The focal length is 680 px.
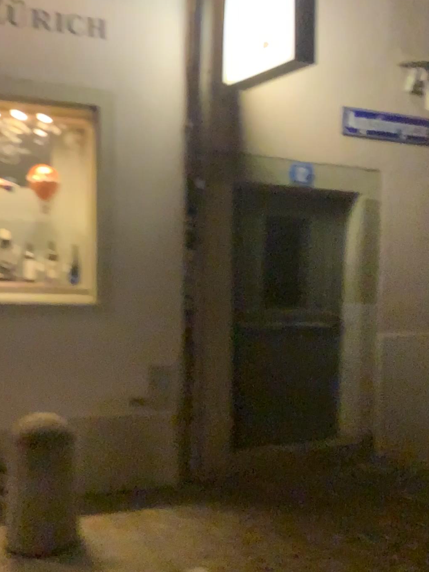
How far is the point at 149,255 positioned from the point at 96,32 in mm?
1460

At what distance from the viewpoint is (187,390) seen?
467 cm

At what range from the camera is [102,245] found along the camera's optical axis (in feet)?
14.3

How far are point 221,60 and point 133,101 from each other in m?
0.63

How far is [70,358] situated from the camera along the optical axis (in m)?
4.32

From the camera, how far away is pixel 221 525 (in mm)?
3819

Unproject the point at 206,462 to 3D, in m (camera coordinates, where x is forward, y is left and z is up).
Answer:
(4.76, 0.06, -1.25)

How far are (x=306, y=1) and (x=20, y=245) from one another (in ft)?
8.06

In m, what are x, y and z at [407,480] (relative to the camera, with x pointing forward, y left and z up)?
(4.63, -1.32, -1.34)

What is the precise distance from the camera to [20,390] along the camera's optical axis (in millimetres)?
4220

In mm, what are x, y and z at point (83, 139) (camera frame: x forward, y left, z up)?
(4426, 852, 956)

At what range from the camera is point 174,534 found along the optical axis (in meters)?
3.67

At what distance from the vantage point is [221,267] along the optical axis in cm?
482

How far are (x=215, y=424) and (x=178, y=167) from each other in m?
1.83

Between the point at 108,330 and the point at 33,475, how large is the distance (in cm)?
118

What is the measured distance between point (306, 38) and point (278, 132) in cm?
88

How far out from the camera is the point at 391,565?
3.39 metres

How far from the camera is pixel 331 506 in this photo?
417 centimetres
